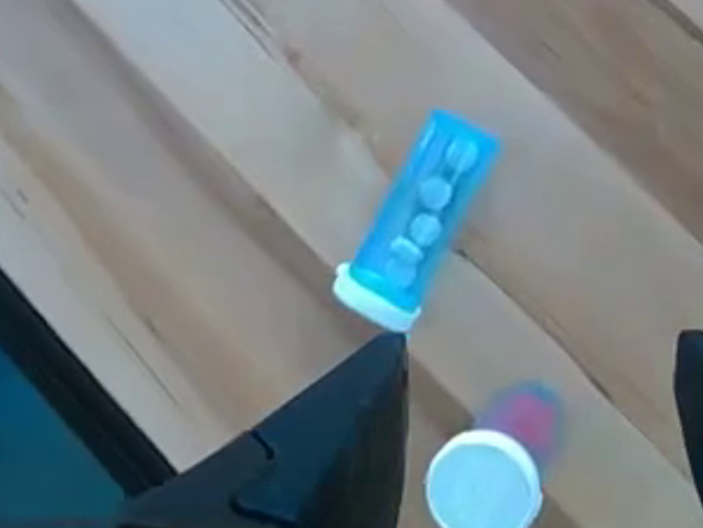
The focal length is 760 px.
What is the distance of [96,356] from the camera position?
294 mm

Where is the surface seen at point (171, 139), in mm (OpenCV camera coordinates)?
(-60, -43, 273)

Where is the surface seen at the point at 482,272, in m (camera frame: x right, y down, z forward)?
(0.041, 0.003, 0.235)

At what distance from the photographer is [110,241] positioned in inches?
11.29

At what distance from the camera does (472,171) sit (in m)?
0.225

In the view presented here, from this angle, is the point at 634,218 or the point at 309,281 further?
the point at 309,281

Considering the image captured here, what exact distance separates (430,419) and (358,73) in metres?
0.114

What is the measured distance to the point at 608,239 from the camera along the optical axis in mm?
218

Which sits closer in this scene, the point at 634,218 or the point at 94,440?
the point at 634,218

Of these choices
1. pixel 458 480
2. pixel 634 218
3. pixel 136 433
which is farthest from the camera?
pixel 136 433

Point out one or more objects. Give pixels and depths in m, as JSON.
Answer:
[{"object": "pinkish bottle", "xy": [493, 477], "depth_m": 0.176}, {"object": "light blue bottle", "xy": [416, 218], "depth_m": 0.233}]

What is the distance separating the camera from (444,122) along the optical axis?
0.222 meters

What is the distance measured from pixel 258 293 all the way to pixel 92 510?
36.0 centimetres

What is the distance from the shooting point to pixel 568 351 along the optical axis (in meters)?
0.227

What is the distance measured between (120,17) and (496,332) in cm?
17.0

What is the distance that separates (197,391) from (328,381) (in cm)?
19.8

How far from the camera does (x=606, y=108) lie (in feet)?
0.704

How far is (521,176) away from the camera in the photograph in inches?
8.92
